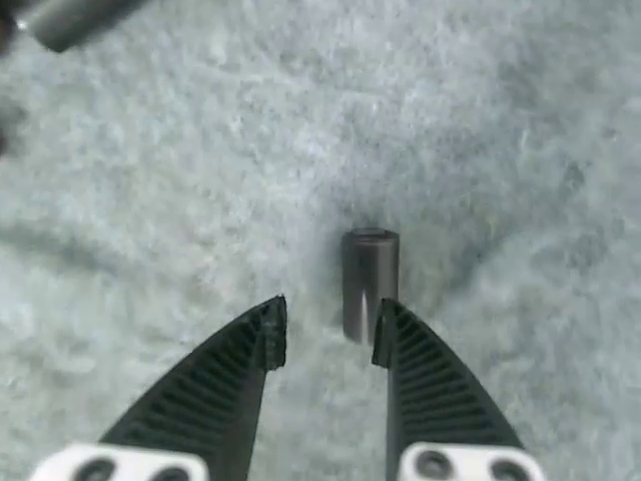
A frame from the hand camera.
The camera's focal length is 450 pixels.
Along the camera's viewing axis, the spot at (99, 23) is 5 in out.
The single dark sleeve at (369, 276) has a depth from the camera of 6 in.
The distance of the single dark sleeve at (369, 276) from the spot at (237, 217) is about 2 in.
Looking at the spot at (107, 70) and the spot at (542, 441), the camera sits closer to the spot at (107, 70).
